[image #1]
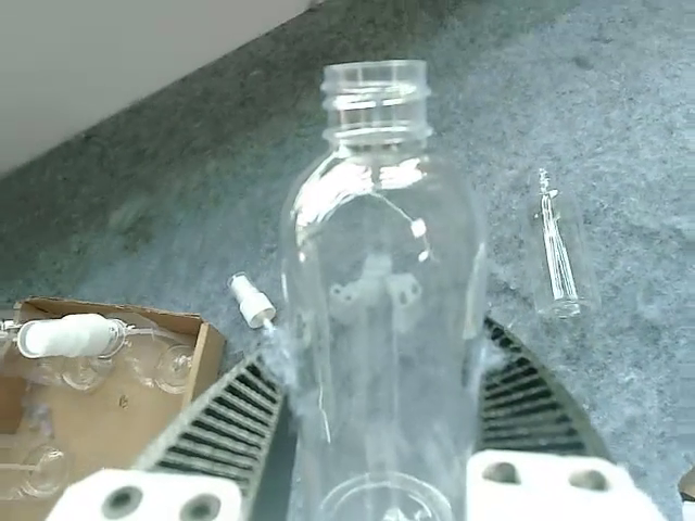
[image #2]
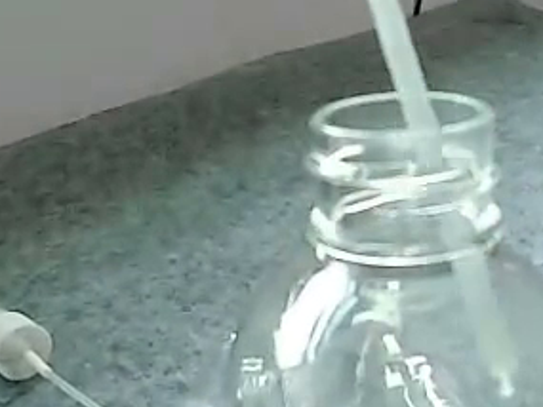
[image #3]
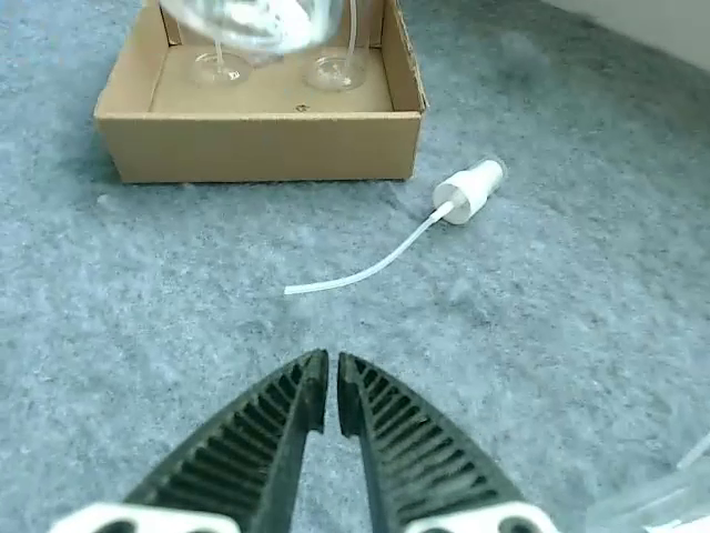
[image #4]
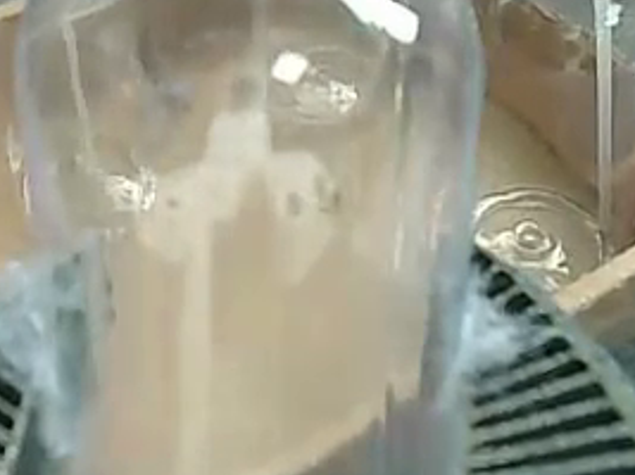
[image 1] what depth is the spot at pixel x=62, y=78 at 42 centimetres
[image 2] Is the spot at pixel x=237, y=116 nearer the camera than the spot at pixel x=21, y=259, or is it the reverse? the spot at pixel x=21, y=259
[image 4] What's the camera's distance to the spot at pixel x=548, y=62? 21 centimetres
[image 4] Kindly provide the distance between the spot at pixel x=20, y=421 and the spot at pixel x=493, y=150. 21 centimetres
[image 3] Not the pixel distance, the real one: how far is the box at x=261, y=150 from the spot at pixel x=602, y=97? 24 centimetres
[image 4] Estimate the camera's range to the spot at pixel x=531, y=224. 28 centimetres
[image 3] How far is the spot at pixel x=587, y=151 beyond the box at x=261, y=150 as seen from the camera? 6 centimetres
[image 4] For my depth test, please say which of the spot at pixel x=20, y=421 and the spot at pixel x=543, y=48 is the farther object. the spot at pixel x=543, y=48
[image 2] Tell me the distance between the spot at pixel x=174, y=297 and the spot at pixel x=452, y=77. 31 centimetres
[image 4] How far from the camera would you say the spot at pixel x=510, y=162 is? 29 centimetres
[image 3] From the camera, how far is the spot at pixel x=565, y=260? 24 centimetres
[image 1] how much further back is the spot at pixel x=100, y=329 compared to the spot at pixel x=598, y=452 18 centimetres
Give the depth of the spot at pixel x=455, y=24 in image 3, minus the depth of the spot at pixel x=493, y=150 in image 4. 10 centimetres
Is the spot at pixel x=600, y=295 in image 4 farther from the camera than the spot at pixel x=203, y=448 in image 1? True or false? true
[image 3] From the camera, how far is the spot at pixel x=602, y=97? 34 centimetres
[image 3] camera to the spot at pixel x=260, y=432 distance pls 9 centimetres
